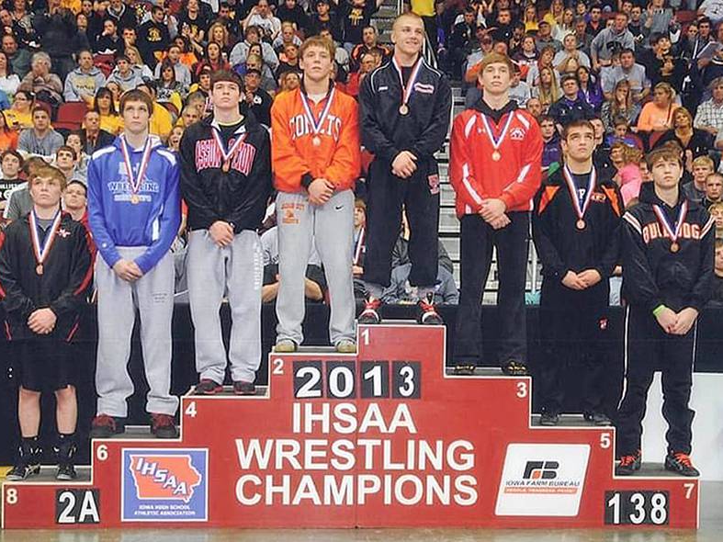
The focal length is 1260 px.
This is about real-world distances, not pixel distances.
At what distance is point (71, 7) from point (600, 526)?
9936 mm

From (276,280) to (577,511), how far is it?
8.18ft

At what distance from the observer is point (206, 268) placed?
279 inches

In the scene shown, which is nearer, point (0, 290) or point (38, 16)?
point (0, 290)

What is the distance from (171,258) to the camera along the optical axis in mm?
7135

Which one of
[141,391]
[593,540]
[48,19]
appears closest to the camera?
[593,540]

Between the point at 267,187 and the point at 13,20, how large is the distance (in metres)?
7.95

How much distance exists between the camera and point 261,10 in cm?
1443

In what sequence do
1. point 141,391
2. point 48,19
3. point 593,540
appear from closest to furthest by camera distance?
point 593,540 → point 141,391 → point 48,19

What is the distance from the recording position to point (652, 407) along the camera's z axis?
27.6 feet

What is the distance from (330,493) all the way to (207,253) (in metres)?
1.51

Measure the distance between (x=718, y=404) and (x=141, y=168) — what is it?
4131 mm

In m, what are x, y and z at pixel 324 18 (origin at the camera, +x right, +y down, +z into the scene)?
(-0.42, -2.89, 14.39)

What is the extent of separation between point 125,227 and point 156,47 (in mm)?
7295

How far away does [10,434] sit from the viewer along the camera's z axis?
826cm

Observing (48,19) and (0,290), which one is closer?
(0,290)

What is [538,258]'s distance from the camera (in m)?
8.27

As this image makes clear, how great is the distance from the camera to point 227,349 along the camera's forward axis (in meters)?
8.19

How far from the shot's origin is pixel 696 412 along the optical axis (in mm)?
8395

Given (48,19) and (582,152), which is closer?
(582,152)

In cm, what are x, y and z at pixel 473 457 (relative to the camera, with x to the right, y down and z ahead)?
(62, 104, 701)

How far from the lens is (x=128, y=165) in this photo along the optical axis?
708cm

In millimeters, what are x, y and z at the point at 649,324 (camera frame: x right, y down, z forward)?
(1647, 307, 7187)
